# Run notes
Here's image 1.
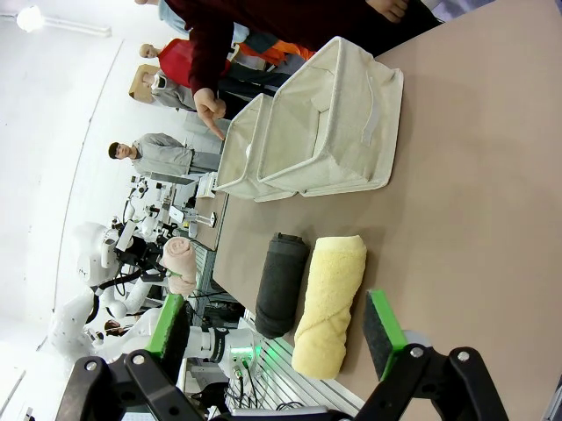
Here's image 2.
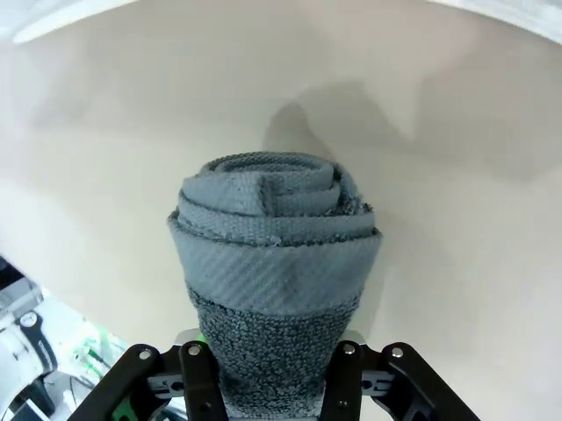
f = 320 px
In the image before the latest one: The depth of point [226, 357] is 102.6 cm.
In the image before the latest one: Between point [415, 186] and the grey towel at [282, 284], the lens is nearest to point [415, 186].
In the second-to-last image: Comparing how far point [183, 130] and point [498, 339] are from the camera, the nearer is point [498, 339].
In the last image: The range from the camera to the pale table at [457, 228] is 15.0 cm.
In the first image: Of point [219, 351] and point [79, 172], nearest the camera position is point [219, 351].
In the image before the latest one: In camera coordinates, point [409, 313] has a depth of 38.5 cm.
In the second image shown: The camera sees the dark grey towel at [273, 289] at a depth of 8.4 cm.
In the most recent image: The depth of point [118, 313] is 28.1 cm.
